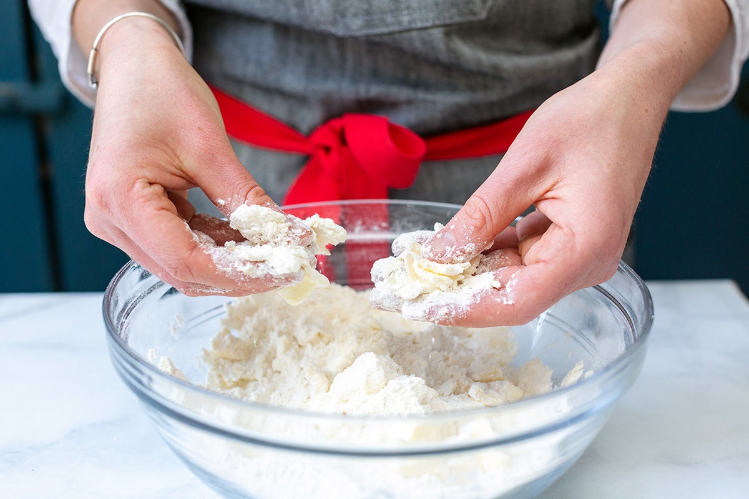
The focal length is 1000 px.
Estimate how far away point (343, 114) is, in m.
0.75
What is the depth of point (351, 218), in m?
0.69
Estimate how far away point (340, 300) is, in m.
0.64
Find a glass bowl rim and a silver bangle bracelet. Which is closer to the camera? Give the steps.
Glass bowl rim: at (431, 416), depth ≈ 43.6 cm
Silver bangle bracelet: at (108, 25), depth ≈ 62.2 cm
Compare the depths: 43.6 < 62.2
Closer: glass bowl rim
